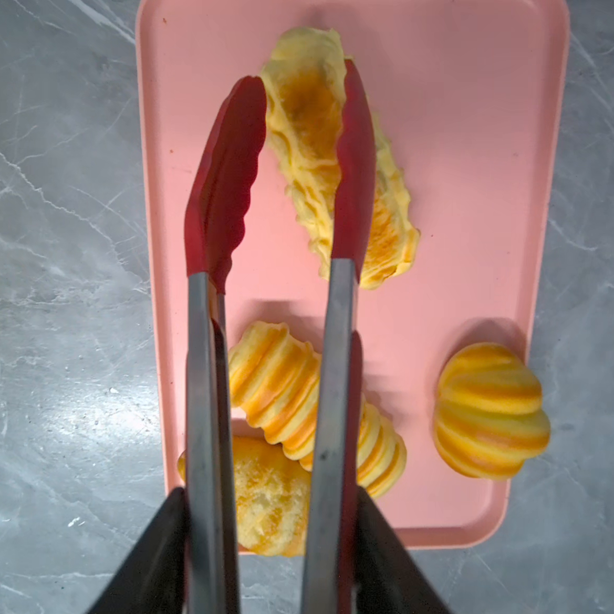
**Question:** In gripper-forward terms, how far away is the glossy yellow oblong toy loaf @ (x=306, y=117) from the tips?
**Answer:** ~0.160 meters

**Question:** how far forward along the tool axis is the flat pink tray @ (x=474, y=162) relative to the finger tips
**Answer:** ~0.193 meters

**Question:** What's the left-right separation from the fingertips to the glossy yellow oblong toy loaf @ (x=306, y=117)?
**Answer:** 0.025 meters to the right

**Question:** how far left or right do the fingers have to go to be in line with the flat pink tray @ (x=474, y=162)
**Answer:** 0.145 meters to the right

